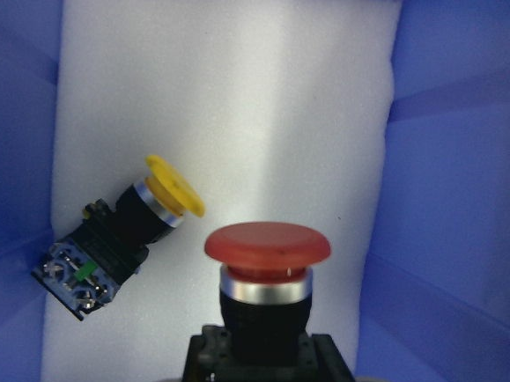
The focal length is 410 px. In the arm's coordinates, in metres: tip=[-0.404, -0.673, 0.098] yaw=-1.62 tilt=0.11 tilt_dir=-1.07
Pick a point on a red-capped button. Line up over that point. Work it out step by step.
Red-capped button: pixel (274, 246)
Going straight down, the gripper lands at: (260, 358)
Gap right in the image ≈ 0.000 m
Gap up in the image ≈ 0.048 m
Image right, in the arm's axes = (cos(yaw), sin(yaw)) = (cos(-1.62), sin(-1.62)) = (-0.049, -0.999)
Image up, in the arm's axes = (-sin(yaw), cos(yaw)) = (0.999, -0.049)
Move = gap right * image right + gap up * image up = 0.000 * (-0.049, -0.999) + 0.048 * (0.999, -0.049) = (0.048, -0.002) m
New position = tip + move = (-0.404, -0.673) + (0.048, -0.002) = (-0.356, -0.675) m
Distance to move = sqrt(0.048^2 + (-0.002)^2) = 0.048 m
Lined up before moving (within 0.02 m)? 0.048 >= 0.02, so no
